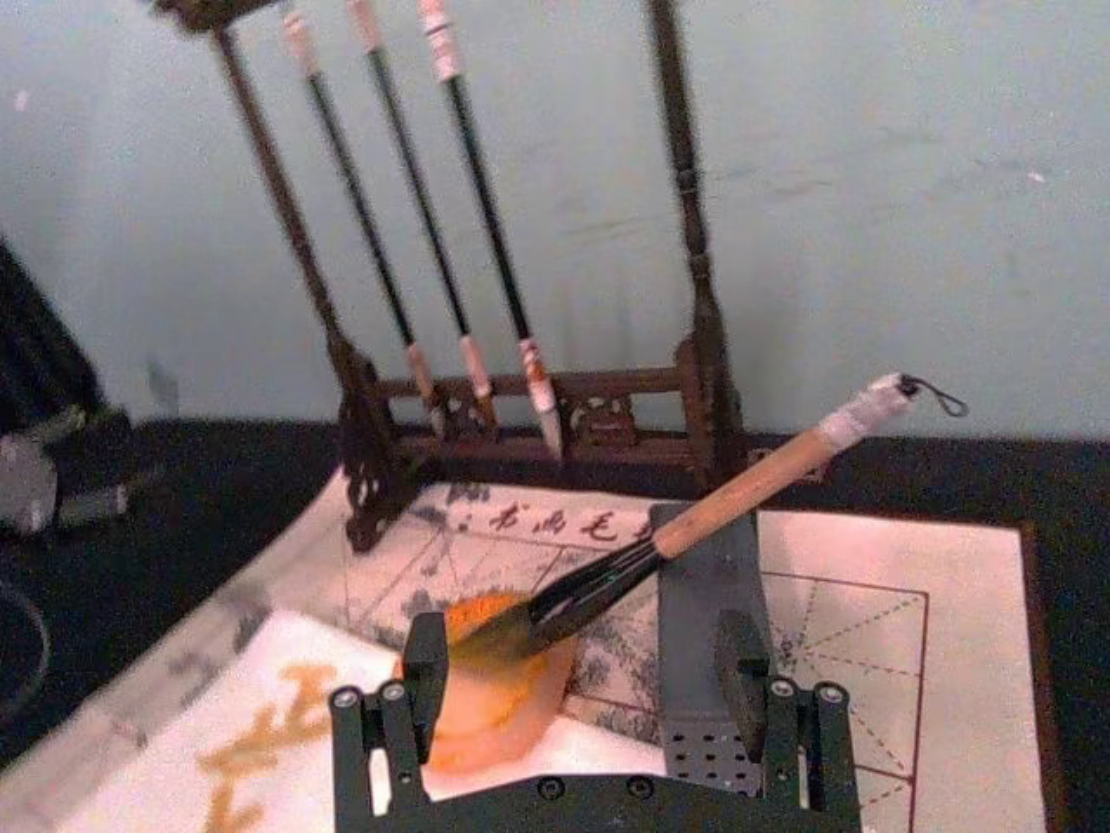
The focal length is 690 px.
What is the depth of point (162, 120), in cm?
61.2
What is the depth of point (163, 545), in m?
0.58
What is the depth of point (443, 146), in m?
0.49
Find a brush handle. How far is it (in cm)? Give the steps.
Location: (850, 424)
Edges: (659, 552), (905, 385)
Size in pixels = √((905 - 659)² + (552 - 385)²) = 297 px
True size ≈ 11.3 cm
Distance from the camera = focal length × true size / size in pixels = 690 × 11.3 / 297 = 26.3 cm
